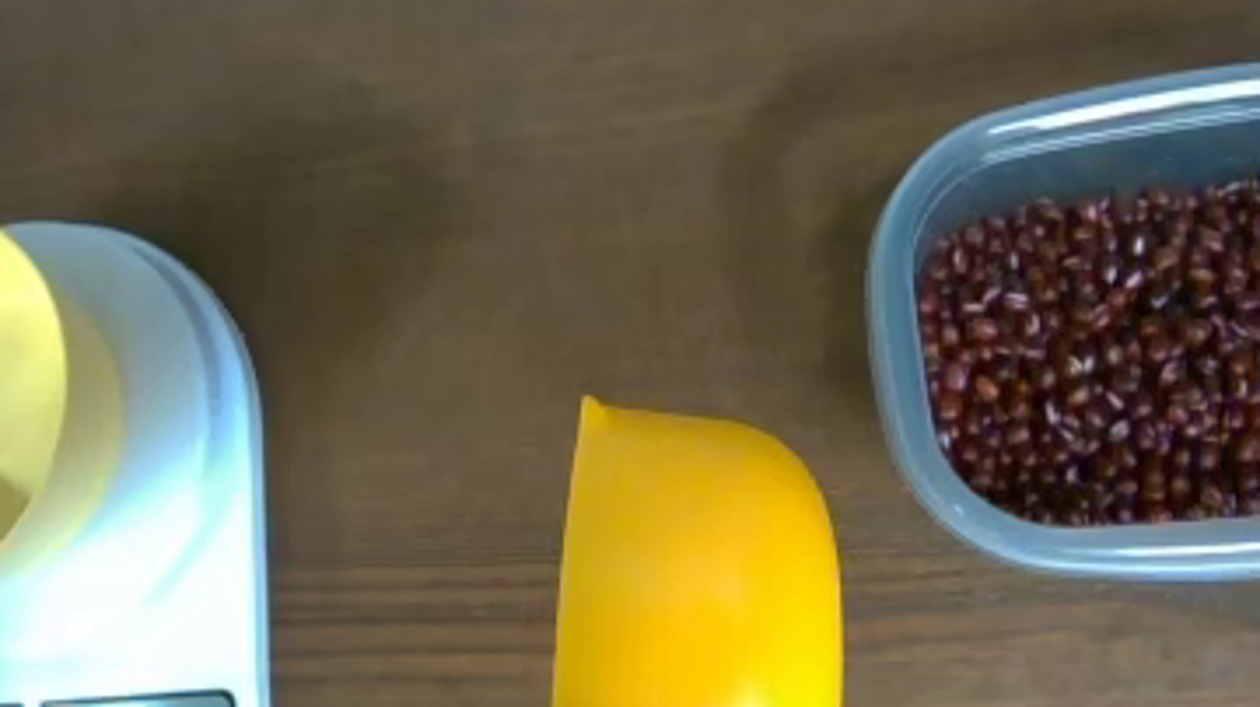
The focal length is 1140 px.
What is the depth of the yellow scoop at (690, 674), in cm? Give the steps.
True span ≈ 2.9 cm
Opposite edges: (558, 665), (837, 685)
Span in the image = √((837 − 558)² + (685 − 665)²) = 280 px
Depth = focal length × true span / span in the image = 1140 × 2.9 / 280 = 11.8 cm
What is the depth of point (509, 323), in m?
0.380
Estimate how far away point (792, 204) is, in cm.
36.9
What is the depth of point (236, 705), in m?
0.352
